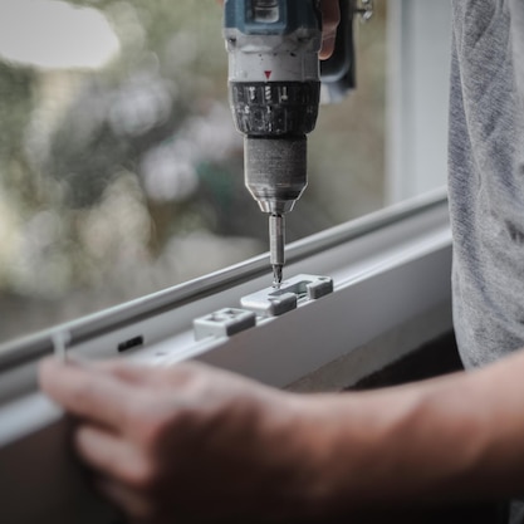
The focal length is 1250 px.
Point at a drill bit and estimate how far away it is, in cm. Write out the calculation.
Location: (277, 246)
Opposite edges: (275, 212), (277, 287)
Size in the image = sqrt((277 - 275)^2 + (287 - 212)^2) = 75 px
Real size: about 5.3 cm
Depth = focal length * real size / size in the image = 1250 * 5.3 / 75 = 88.3 cm
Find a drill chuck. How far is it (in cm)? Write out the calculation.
Location: (275, 171)
Opposite edges: (274, 138), (278, 214)
Size in the image = sqrt((278 - 274)^2 + (214 - 138)^2) = 76 px
Real size: about 5.2 cm
Depth = focal length * real size / size in the image = 1250 * 5.2 / 76 = 85.5 cm
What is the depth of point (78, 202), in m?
1.108
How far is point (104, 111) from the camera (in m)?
1.146
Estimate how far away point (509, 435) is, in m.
0.646
